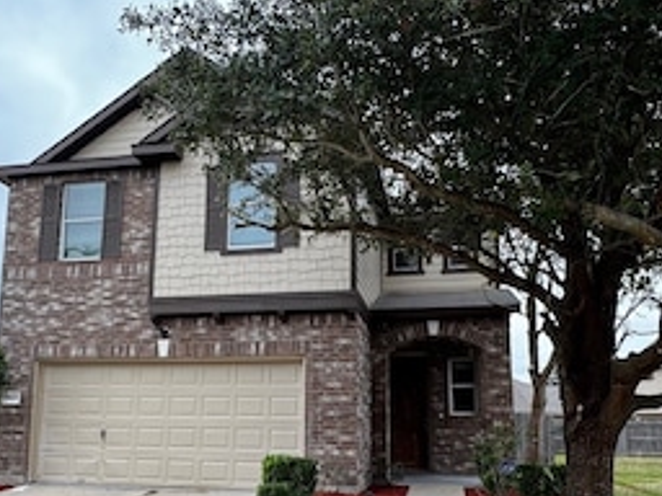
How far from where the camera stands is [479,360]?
44.0ft

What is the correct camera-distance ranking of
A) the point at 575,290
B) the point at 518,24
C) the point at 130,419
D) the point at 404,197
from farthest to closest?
the point at 130,419
the point at 404,197
the point at 575,290
the point at 518,24

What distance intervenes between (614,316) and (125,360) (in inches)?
321

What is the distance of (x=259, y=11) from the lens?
5880mm

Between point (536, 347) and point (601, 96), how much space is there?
6605mm

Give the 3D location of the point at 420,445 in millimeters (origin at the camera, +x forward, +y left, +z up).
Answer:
(14350, -1851, -4221)

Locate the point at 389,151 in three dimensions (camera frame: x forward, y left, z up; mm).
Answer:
(5873, -462, 761)

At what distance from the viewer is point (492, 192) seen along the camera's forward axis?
17.3 ft

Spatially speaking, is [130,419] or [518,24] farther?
[130,419]

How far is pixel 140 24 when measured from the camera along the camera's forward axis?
6.80m

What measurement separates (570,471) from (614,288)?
159 centimetres

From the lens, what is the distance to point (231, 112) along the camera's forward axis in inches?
231

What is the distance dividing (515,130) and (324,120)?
139cm

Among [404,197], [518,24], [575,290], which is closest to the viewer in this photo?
[518,24]

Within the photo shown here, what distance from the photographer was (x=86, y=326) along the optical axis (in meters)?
11.6

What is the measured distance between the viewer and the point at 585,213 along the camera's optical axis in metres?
4.68

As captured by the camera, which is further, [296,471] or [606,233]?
[296,471]

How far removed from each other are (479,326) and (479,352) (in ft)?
2.54

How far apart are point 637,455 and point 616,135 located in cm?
2369

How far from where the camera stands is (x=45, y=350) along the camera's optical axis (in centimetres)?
1170

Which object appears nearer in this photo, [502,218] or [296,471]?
[502,218]

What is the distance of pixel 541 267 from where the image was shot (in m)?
7.21

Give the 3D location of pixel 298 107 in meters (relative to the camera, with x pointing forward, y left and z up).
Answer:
(5.23, 0.25, 1.00)
